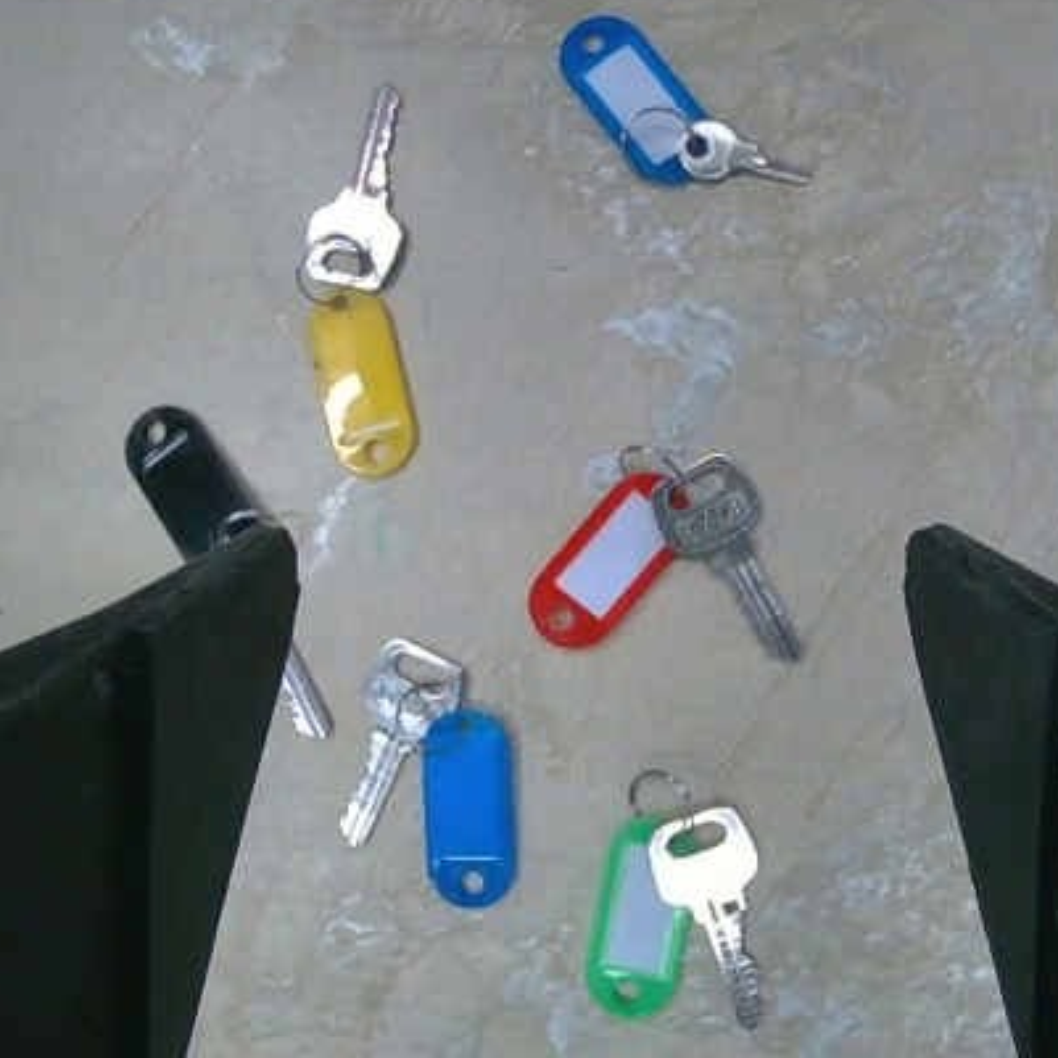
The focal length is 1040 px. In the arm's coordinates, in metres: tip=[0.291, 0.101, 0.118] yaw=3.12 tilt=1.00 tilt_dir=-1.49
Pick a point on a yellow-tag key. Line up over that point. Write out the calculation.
Yellow-tag key: pixel (352, 333)
Spot straight below the gripper: (668, 544)
Error right in the picture ≈ -0.080 m
Error up in the picture ≈ 0.053 m
Picture right, in the arm's axes = (cos(yaw), sin(yaw)) = (cos(3.12), sin(3.12)) = (-1.000, 0.022)
Picture up, in the arm's axes = (-sin(yaw), cos(yaw)) = (-0.022, -1.000)
Move = error right × picture right + error up × picture up = -0.080 × (-1.000, 0.022) + 0.053 × (-0.022, -1.000) = (0.079, -0.055) m
Target = tip + move = (0.291, 0.101) + (0.079, -0.055) = (0.370, 0.046) m
Distance to move = √(0.079² + (-0.055)²) = 0.096 m
Already lined up (within 0.02 m)? 0.096 ≥ 0.02, so no
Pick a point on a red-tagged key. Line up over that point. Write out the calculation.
Red-tagged key: pixel (608, 563)
Spot straight below the gripper: (668, 544)
Error right in the picture ≈ -0.015 m
Error up in the picture ≈ -0.005 m
Picture right, in the arm's axes = (cos(yaw), sin(yaw)) = (cos(3.12), sin(3.12)) = (-1.000, 0.022)
Picture up, in the arm's axes = (-sin(yaw), cos(yaw)) = (-0.022, -1.000)
Move = error right × picture right + error up × picture up = -0.015 × (-1.000, 0.022) + (-0.005) × (-0.022, -1.000) = (0.015, 0.005) m
Target = tip + move = (0.291, 0.101) + (0.015, 0.005) = (0.306, 0.106) m
Distance to move = √(0.015² + 0.005²) = 0.016 m
Already lined up (within 0.02 m)? 0.016 < 0.02, so yes
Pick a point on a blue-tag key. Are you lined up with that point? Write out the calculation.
Blue-tag key: pixel (468, 753)
Spot straight below the gripper: (668, 544)
Error right in the picture ≈ -0.050 m
Error up in the picture ≈ -0.051 m
Picture right, in the arm's axes = (cos(yaw), sin(yaw)) = (cos(3.12), sin(3.12)) = (-1.000, 0.022)
Picture up, in the arm's axes = (-sin(yaw), cos(yaw)) = (-0.022, -1.000)
Move = error right × picture right + error up × picture up = -0.050 × (-1.000, 0.022) + (-0.051) × (-0.022, -1.000) = (0.051, 0.050) m
Target = tip + move = (0.291, 0.101) + (0.051, 0.050) = (0.342, 0.151) m
Distance to move = √(0.051² + 0.050²) = 0.071 m
Lined up (within 0.02 m)? 0.071 ≥ 0.02, so no
